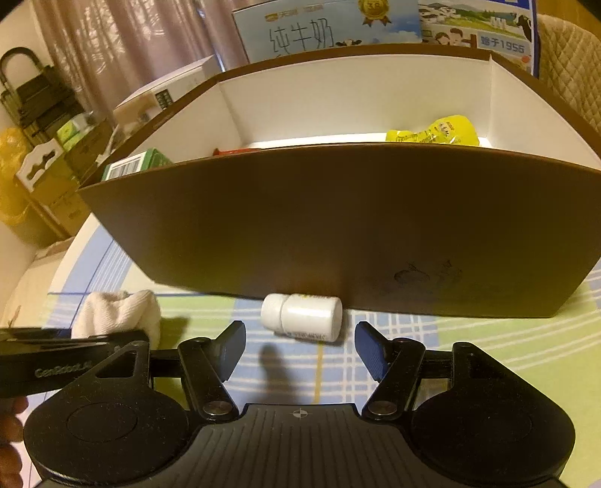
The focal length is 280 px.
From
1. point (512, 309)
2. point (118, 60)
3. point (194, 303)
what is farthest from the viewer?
point (118, 60)

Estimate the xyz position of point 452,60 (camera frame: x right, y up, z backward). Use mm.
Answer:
(162, 212, -210)

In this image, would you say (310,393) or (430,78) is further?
(430,78)

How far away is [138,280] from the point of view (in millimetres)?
255

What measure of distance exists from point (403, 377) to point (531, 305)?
12.7 centimetres

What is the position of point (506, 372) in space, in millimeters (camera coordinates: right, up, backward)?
(61, -33, -61)

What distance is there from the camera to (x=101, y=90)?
1.119 meters

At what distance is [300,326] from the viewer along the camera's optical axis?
16.3cm

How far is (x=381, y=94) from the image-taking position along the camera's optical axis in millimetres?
271

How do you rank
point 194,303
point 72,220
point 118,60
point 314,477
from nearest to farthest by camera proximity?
1. point 314,477
2. point 194,303
3. point 72,220
4. point 118,60

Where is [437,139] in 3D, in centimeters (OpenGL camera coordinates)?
(14.4, 12.7, -25.1)

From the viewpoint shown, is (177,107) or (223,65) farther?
(223,65)

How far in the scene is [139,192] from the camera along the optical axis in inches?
5.45

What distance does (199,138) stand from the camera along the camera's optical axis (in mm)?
289

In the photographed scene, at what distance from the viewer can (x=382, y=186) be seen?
9.9 centimetres

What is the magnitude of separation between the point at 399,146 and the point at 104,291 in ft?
1.040

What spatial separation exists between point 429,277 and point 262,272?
0.318 ft

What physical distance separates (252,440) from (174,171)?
117 mm

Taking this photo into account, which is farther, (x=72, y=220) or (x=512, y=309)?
(x=72, y=220)

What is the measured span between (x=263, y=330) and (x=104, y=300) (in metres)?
0.117

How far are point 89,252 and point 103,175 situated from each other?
0.730 ft

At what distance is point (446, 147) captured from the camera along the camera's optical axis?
7.9cm

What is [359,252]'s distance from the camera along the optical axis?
0.133 metres
